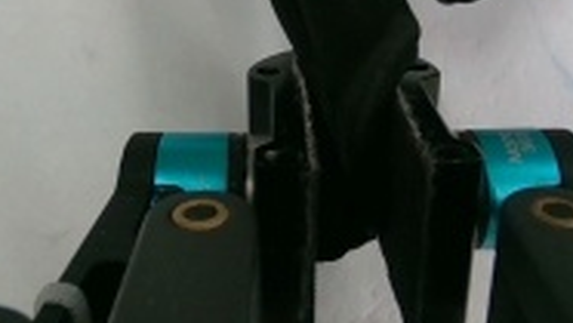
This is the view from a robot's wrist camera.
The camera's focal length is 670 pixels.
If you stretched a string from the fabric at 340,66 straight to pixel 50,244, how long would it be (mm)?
Approx. 65 millimetres
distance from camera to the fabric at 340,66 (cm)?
Approx. 8.4 centimetres
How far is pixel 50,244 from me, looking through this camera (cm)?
Approx. 11.9 centimetres
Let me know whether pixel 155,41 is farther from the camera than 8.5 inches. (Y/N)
N
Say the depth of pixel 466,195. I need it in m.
Approx. 0.071 metres
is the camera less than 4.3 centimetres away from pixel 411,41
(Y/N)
N
